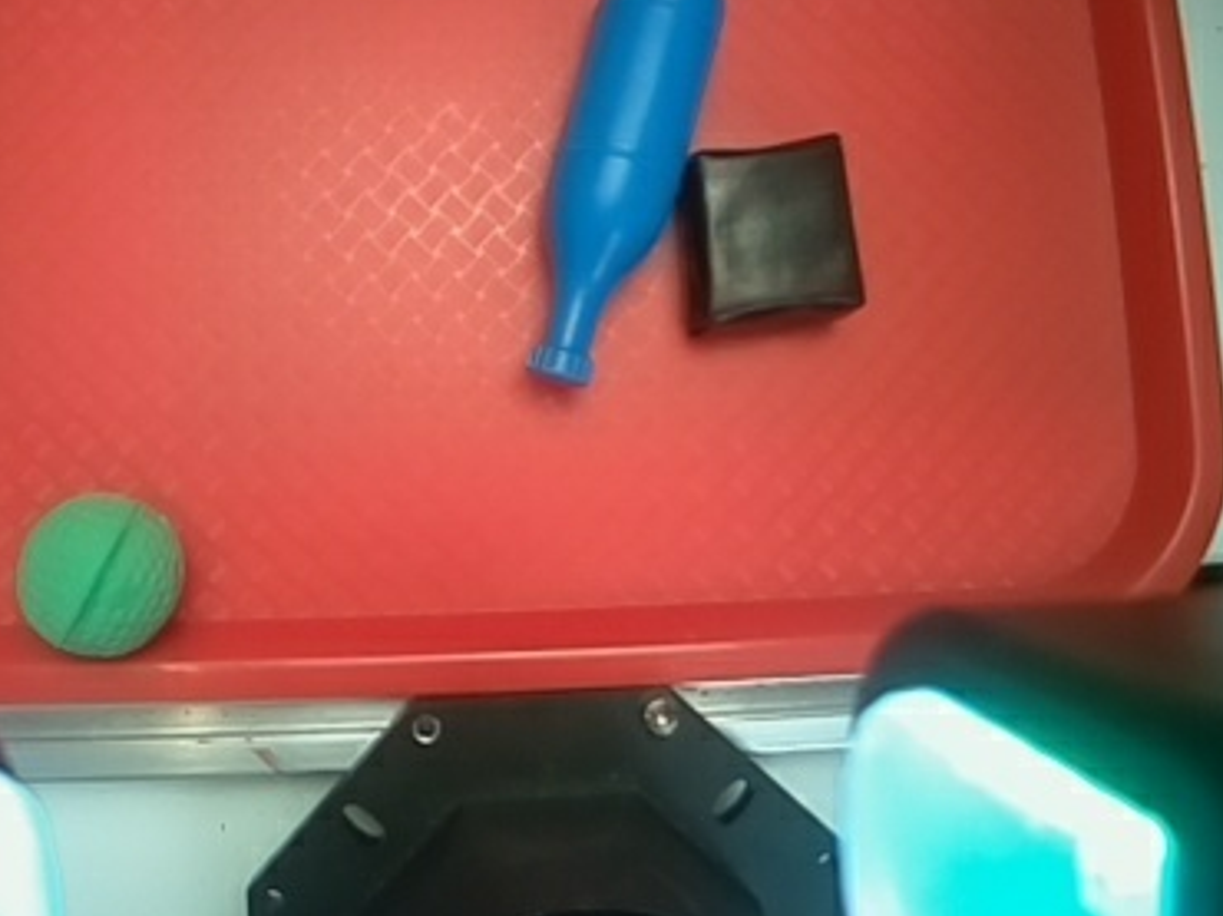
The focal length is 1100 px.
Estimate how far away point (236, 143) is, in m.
0.30
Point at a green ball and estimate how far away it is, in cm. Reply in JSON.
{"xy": [100, 573], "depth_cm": 24.8}
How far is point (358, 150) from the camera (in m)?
0.30
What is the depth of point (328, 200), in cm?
29.9
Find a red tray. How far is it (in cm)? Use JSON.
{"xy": [120, 74], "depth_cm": 30.2}
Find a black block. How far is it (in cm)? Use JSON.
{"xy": [775, 236], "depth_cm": 28.2}
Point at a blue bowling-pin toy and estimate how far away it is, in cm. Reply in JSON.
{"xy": [619, 153], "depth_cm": 27.7}
